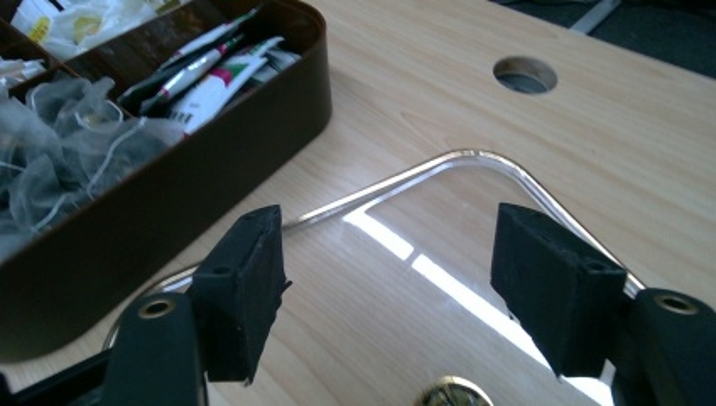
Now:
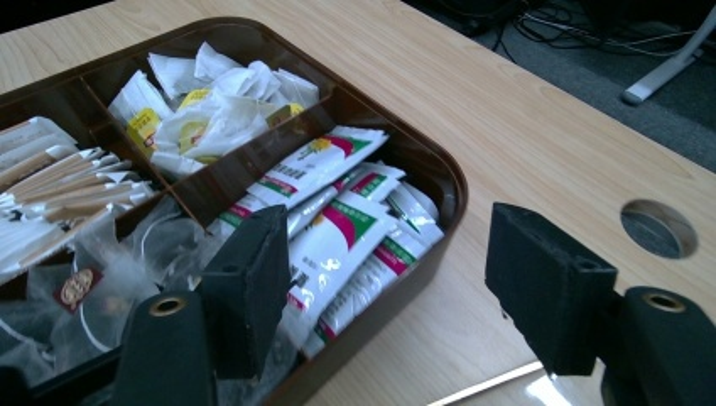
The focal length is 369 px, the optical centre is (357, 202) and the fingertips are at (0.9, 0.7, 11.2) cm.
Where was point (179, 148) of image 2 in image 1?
[75, 42]
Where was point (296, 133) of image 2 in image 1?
[191, 29]
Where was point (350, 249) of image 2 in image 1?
[226, 87]
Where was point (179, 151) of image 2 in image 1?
[75, 44]
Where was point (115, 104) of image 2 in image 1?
[14, 22]
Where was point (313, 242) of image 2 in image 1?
[199, 93]
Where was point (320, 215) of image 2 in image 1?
[206, 74]
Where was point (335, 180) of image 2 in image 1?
[214, 40]
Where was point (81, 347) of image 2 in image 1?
out of view
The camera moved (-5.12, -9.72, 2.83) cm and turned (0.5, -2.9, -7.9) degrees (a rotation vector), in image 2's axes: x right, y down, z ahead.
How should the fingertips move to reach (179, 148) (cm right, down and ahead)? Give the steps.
Same point in image 1: (75, 42)
Lens distortion: small
Without the rotation = (75, 42) rotated by (-0.5, 2.9, 7.9) degrees = (128, 17)
Disparity in y = 17 − 148 = -131 px
Pixels from centre = 17 − 202 = -185 px
Depth = (focal length × move down − pixels from centre × move ahead) ÷ disparity = (369 × (-9.72) − (-185) × 2.83) ÷ (-131) = (-3586.68 − (-523.55)) ÷ (-131) = -3063.13 ÷ (-131) = 23.4 cm
Right of the camera = (x − centre x) × depth ÷ focal length = (179 − 357) × 23.4 ÷ 369 = -11.3 cm
Down from the camera = (y − centre y) × depth ÷ focal length = (148 − 202) × 23.4 ÷ 369 = -3.4 cm
From the fingertips = (right, down, depth) − fingertips = (-11.3, -3.4, 23.4) − (0.9, 0.7, 11.2) = (-12.2, -4.1, 12.2) cm
Between the fingers? no
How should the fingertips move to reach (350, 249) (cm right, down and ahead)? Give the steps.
Same point in image 1: (226, 87)
Lens distortion: small
Without the rotation = (226, 87) rotated by (-0.5, 2.9, 7.9) degrees = (263, 77)
Disparity in y = 77 − 249 = -172 px
Pixels from centre = 77 − 202 = -125 px
Depth = (focal length × move down − pixels from centre × move ahead) ÷ disparity = (369 × (-9.72) − (-125) × 2.83) ÷ (-172) = (-3586.68 − (-353.75)) ÷ (-172) = -3232.93 ÷ (-172) = 18.8 cm
Right of the camera = (x − centre x) × depth ÷ focal length = (350 − 357) × 18.8 ÷ 369 = -0.4 cm
Down from the camera = (y − centre y) × depth ÷ focal length = (249 − 202) × 18.8 ÷ 369 = 2.4 cm
From the fingertips = (right, down, depth) − fingertips = (-0.4, 2.4, 18.8) − (0.9, 0.7, 11.2) = (-1.3, 1.7, 7.6) cm
Between the fingers? no
